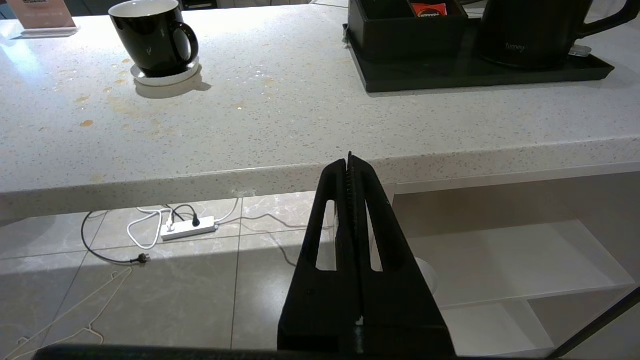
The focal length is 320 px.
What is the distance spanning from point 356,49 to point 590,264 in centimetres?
61.9

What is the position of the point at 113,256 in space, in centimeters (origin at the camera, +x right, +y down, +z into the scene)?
(-82.9, 30.4, 126.5)

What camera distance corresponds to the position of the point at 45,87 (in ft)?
1.47

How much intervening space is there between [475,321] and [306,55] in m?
0.82

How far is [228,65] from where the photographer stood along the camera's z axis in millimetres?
473

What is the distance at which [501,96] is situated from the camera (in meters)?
0.39

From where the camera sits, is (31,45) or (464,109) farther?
(31,45)

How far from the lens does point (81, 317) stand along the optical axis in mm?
1105

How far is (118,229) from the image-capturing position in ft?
4.44

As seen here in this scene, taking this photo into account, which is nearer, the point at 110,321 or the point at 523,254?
the point at 523,254

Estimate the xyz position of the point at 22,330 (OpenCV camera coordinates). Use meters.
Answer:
(-1.022, 0.511, 1.083)

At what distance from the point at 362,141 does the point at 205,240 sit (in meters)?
1.12

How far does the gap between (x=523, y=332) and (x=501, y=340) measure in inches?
2.66

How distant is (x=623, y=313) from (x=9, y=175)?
103.8cm

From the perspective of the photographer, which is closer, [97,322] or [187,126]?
[187,126]

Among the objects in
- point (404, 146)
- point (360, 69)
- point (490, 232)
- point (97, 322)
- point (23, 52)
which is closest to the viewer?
point (404, 146)

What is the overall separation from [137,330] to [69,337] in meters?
0.23

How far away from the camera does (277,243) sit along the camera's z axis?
126.5 cm

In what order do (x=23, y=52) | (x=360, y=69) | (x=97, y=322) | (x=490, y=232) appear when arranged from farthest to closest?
(x=97, y=322), (x=490, y=232), (x=23, y=52), (x=360, y=69)

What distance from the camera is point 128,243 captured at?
1.30 m

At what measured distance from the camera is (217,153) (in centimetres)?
32.7

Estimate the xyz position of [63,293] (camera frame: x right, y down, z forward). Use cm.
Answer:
(-95.0, 41.6, 116.2)

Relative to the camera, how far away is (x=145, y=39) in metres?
0.42
